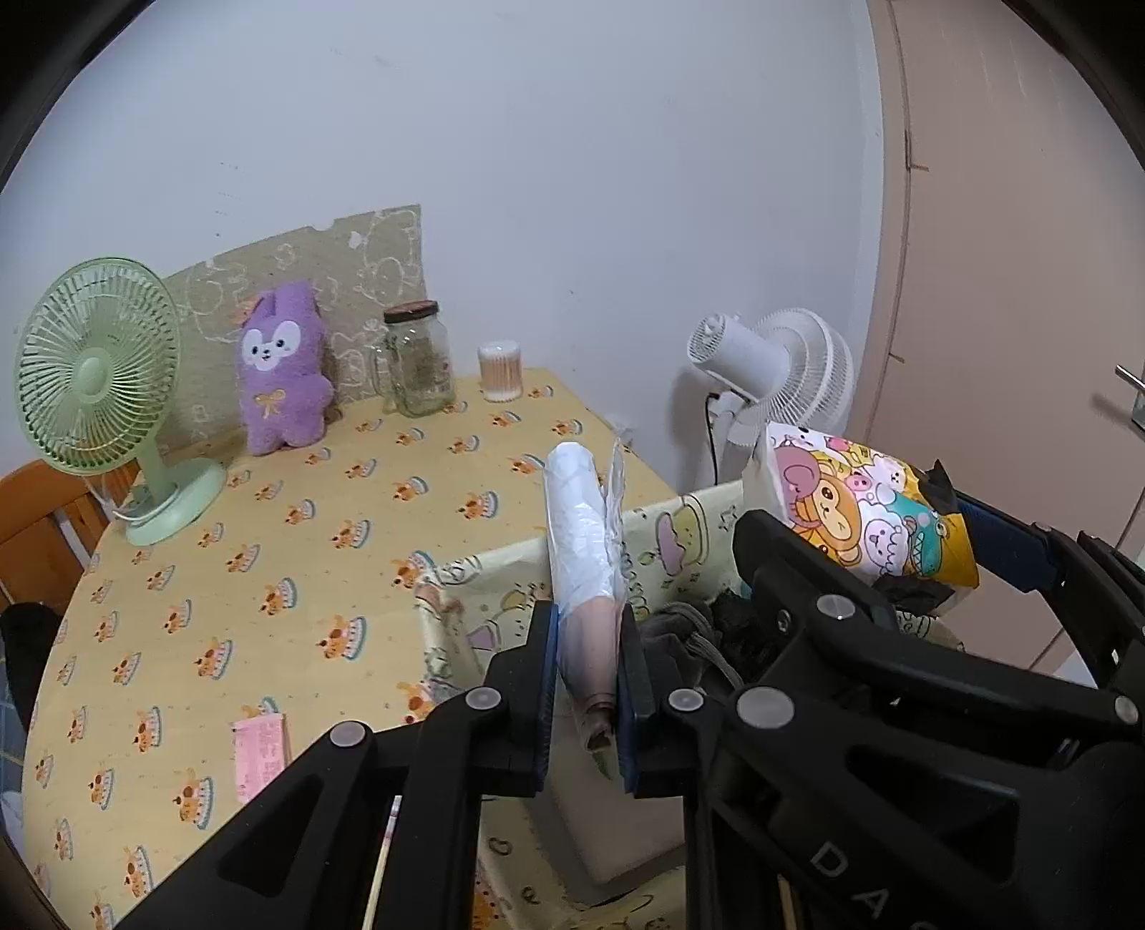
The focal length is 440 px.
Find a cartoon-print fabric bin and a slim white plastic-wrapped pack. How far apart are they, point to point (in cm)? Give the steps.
Cartoon-print fabric bin: pixel (474, 601), depth ~ 18.9 cm
Slim white plastic-wrapped pack: pixel (590, 592), depth ~ 11.2 cm
Gap across the image ~ 5.3 cm
Depth gap = 18.9 - 11.2 = 7.7 cm
Distance = sqrt(gap across the image**2 + depth gap**2) = sqrt(5.3**2 + 7.7**2) = 9.3 cm
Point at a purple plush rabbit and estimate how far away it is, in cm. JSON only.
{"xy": [284, 392], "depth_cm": 45.0}
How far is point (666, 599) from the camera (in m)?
0.24
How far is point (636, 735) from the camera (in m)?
0.07
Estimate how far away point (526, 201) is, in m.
0.54
